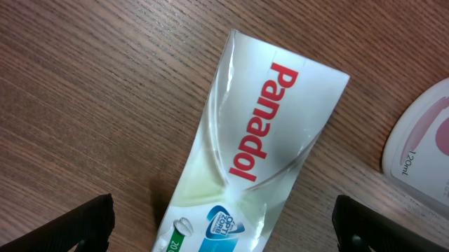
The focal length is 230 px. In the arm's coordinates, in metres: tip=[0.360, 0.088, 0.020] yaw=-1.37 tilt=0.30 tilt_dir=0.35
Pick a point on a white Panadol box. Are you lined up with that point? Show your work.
White Panadol box: at (276, 90)
Going straight down, the gripper lands at: (223, 205)
Gap right in the picture ≈ 0.021 m
Gap up in the picture ≈ 0.049 m
Picture right, in the arm's axes = (cos(yaw), sin(yaw)) = (cos(-1.37), sin(-1.37)) = (0.199, -0.980)
Picture up, in the arm's axes = (-sin(yaw), cos(yaw)) = (0.980, 0.199)
Move = gap right × picture right + gap up × picture up = 0.021 × (0.199, -0.980) + 0.049 × (0.980, 0.199) = (0.052, -0.011) m
Target = tip + move = (0.360, 0.088) + (0.052, -0.011) = (0.412, 0.077) m
Length of the move = √(0.052² + (-0.011)²) = 0.053 m
Lined up (within 0.02 m)? 0.053 ≥ 0.02, so no
